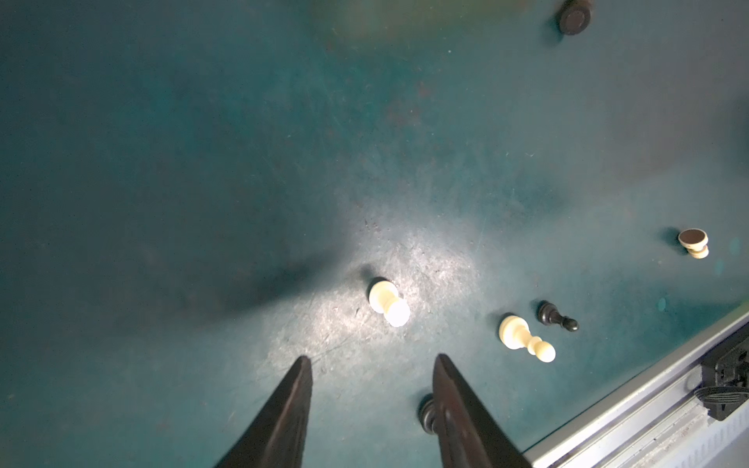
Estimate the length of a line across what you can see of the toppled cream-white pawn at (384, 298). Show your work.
Actual size ≈ 2.7 cm
Edges: (374, 284), (403, 324)
Apparent size = √((403 - 374)² + (324 - 284)²) = 49 px
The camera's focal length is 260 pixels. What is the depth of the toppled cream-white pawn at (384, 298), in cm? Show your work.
Distance = focal length · actual size / apparent size = 260 · 2.7 / 49 = 14.3 cm
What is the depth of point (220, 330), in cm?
13.1
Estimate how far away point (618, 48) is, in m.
0.19
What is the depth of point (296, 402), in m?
0.08
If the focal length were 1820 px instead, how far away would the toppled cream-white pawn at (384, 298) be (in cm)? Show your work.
Distance = focal length · actual size / apparent size = 1820 · 2.7 / 49 = 100.3 cm
